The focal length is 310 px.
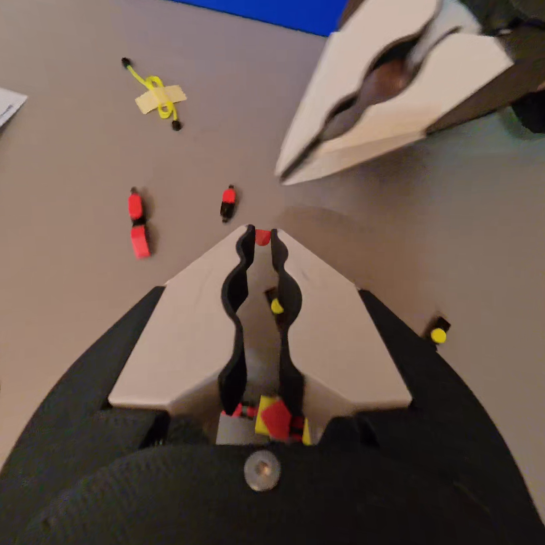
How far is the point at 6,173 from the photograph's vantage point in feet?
0.63

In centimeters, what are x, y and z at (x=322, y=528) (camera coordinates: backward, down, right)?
(-4.6, 3.6, 0.7)

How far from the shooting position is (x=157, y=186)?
0.20m

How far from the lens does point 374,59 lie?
5.14 inches

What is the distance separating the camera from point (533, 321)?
212 millimetres

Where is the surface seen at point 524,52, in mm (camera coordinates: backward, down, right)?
(-122, -89, 101)

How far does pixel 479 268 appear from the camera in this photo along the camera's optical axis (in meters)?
0.22

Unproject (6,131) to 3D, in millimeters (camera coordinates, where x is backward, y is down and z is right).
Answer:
(-200, -96, -180)

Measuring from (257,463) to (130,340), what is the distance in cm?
4.4

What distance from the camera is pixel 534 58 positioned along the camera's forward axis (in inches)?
4.79

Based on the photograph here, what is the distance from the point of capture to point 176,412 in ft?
0.21

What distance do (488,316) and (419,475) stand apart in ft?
0.65

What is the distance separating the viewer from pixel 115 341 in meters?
0.08

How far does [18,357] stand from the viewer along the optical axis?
0.17 metres
